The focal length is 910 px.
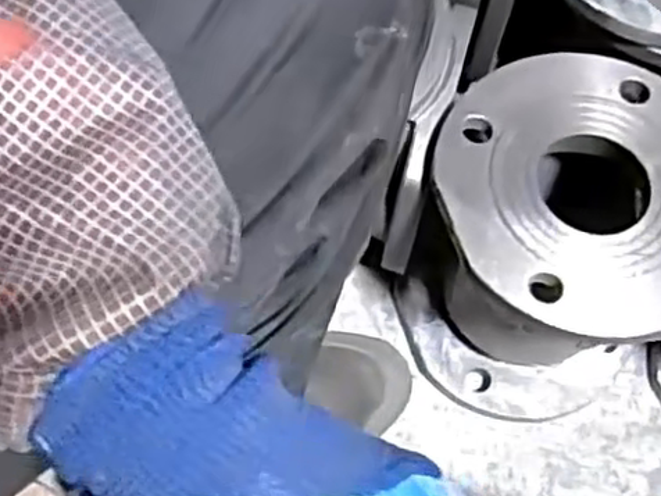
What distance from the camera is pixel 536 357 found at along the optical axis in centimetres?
63.6

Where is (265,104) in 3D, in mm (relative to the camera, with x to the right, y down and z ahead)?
(-20, -45, 285)

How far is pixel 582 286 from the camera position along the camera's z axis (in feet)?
1.62

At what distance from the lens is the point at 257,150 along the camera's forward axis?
291 millimetres

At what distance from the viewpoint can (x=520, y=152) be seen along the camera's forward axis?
523 millimetres

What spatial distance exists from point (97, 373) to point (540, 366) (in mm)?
490

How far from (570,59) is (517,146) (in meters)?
0.07

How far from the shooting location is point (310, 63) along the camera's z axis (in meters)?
0.28

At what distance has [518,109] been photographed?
54.3 cm

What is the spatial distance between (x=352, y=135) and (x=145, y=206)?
9.4cm

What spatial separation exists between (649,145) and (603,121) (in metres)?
0.03

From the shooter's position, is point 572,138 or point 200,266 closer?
point 200,266

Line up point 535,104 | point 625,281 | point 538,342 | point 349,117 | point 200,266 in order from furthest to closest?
point 538,342 → point 535,104 → point 625,281 → point 349,117 → point 200,266

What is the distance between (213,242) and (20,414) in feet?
0.20

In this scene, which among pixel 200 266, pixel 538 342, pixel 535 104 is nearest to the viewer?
pixel 200 266

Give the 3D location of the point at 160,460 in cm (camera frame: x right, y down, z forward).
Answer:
(-4.0, 5.0, 21.5)

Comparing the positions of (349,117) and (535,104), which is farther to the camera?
(535,104)

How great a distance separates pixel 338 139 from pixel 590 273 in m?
0.25

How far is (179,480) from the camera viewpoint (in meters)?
0.21

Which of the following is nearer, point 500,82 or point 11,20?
point 11,20

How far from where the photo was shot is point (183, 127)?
0.23m

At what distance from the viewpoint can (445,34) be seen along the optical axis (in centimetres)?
56.7

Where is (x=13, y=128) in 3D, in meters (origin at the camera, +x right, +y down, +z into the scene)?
(-0.078, -0.029, 0.221)
